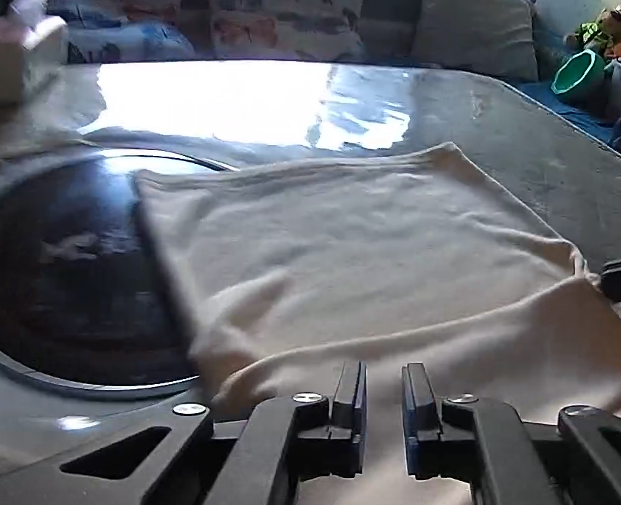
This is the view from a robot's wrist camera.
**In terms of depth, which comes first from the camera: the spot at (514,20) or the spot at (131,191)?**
The spot at (131,191)

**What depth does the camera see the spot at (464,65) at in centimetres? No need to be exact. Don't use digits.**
Two hundred fifteen centimetres

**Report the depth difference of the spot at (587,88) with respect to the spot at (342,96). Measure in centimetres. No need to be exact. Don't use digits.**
One hundred thirty-two centimetres

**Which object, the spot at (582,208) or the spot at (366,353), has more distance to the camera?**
The spot at (582,208)

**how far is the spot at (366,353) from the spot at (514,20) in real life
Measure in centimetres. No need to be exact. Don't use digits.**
Two hundred forty-one centimetres

